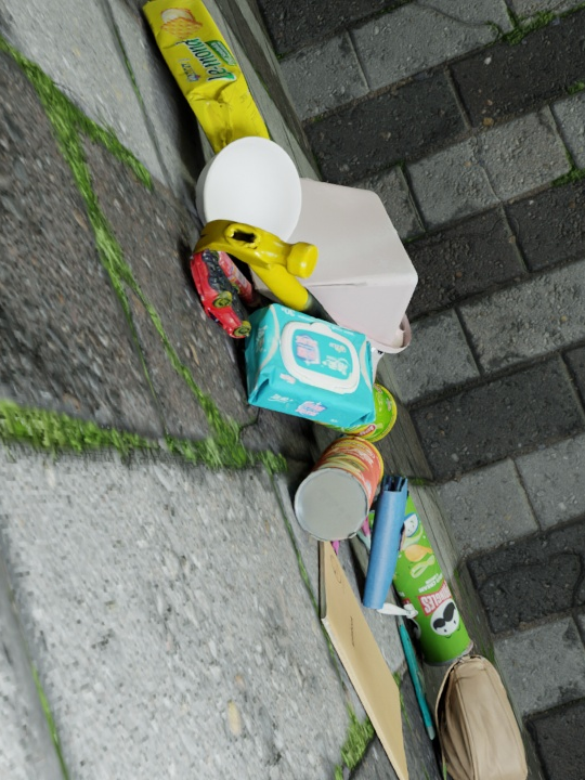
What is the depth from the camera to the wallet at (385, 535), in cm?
110.0
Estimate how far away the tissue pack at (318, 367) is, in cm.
91.9
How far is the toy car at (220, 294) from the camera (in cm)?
85.6
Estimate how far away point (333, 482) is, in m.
0.964
